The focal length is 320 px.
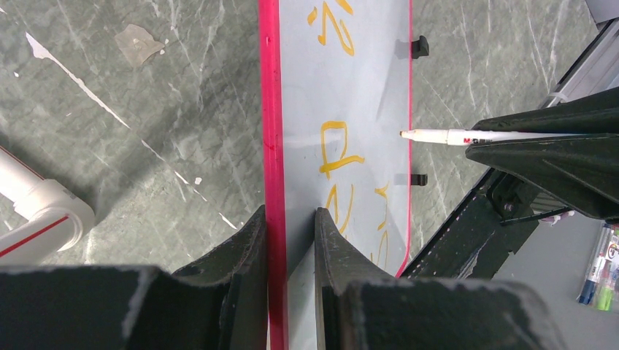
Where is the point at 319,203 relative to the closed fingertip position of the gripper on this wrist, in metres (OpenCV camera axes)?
(0.011, -0.005, 0.001)

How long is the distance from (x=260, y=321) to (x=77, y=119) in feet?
0.892

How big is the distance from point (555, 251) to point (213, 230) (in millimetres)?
526

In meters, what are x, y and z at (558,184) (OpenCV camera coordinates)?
(0.142, 0.004, 0.176)

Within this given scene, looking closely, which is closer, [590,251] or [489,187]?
[489,187]

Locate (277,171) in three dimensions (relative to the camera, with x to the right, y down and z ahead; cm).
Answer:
(-1.2, -0.2, 11.8)

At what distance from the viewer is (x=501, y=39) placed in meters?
0.424

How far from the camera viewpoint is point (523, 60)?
44.2 centimetres

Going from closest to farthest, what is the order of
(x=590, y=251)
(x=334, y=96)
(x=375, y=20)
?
(x=334, y=96) → (x=375, y=20) → (x=590, y=251)

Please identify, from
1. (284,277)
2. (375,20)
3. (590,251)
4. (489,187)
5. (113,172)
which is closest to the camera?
(284,277)

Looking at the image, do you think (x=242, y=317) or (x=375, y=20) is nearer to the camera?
(x=242, y=317)

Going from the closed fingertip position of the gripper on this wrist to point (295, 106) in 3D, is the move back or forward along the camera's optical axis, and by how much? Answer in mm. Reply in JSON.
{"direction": "back", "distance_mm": 20}

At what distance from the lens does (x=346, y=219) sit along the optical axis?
18.4cm

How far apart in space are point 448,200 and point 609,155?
28.1cm

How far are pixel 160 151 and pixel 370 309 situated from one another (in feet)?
0.971

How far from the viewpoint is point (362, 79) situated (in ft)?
0.672

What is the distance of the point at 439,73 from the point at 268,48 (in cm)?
34.0

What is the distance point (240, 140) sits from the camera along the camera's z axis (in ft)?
1.027

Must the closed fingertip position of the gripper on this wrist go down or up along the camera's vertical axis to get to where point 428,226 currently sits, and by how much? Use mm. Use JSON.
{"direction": "down", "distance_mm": 46}

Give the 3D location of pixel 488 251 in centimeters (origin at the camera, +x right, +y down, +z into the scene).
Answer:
(25.4, 10.6, 44.0)

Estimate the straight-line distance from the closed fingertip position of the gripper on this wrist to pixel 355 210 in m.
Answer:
0.060

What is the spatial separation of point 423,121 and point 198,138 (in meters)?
0.263

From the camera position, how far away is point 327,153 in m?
0.157

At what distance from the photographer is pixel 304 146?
0.448ft

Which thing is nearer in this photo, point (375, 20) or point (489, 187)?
point (375, 20)

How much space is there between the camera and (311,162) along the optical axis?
0.467ft

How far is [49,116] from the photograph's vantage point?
0.257m
